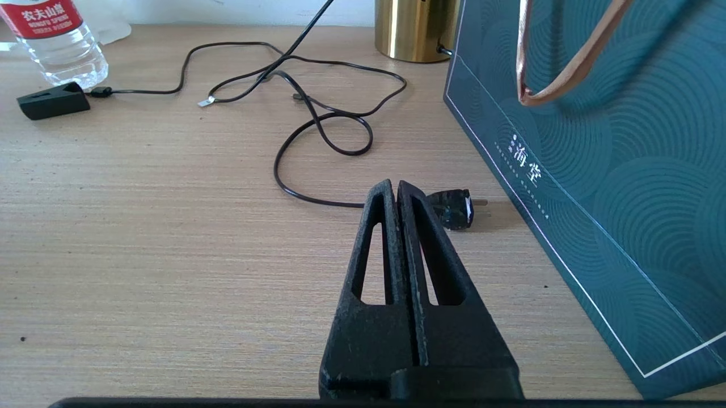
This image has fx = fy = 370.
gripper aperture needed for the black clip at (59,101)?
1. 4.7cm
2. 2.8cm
2

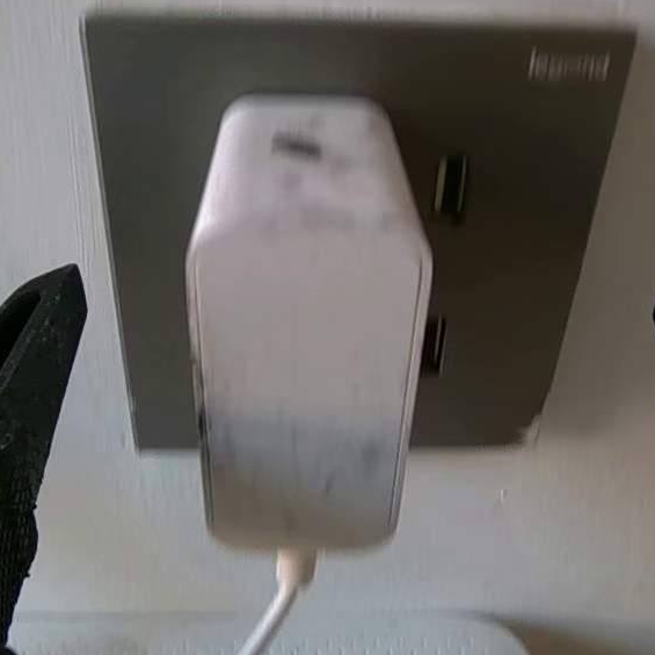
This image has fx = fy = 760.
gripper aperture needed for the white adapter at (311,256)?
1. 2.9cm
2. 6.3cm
1

